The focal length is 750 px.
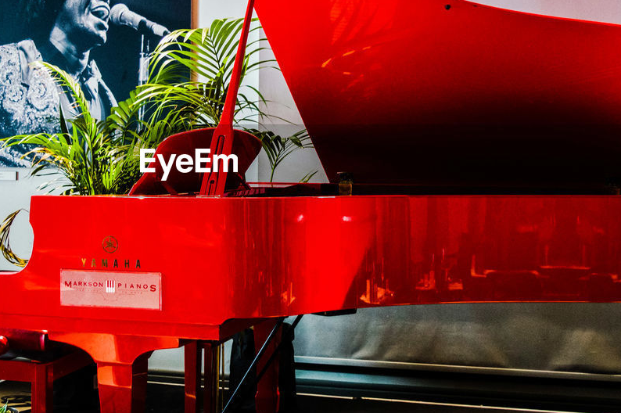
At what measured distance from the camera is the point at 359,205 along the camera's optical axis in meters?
2.13

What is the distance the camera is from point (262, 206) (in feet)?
6.25

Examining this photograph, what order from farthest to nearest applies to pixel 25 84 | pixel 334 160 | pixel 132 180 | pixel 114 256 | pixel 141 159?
pixel 25 84, pixel 132 180, pixel 334 160, pixel 141 159, pixel 114 256

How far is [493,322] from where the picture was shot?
13.1 feet

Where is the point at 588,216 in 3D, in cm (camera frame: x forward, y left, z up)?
(232, -83, -3)

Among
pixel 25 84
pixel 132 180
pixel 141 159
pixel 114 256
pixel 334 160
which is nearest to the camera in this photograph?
pixel 114 256

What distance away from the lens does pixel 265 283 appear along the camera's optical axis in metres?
1.91

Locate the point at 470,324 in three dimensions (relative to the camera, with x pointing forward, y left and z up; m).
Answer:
(4.01, -0.83, -0.61)

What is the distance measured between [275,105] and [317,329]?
4.06 feet

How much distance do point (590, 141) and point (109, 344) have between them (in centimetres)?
180

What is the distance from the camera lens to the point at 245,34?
217 centimetres

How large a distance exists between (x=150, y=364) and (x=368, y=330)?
4.21 feet

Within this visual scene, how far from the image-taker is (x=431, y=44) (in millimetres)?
2361

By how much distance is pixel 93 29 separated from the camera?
4.30 m

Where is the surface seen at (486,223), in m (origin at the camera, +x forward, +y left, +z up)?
(2.29, -0.52, -0.05)

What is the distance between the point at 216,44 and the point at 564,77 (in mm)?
1770

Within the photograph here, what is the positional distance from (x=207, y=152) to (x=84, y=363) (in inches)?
37.7

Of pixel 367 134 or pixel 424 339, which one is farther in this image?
pixel 424 339

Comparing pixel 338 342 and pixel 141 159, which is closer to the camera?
pixel 141 159

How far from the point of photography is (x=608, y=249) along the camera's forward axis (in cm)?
233

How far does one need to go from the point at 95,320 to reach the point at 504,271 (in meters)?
1.20

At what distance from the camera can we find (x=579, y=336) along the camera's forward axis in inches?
155

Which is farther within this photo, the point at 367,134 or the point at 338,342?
the point at 338,342
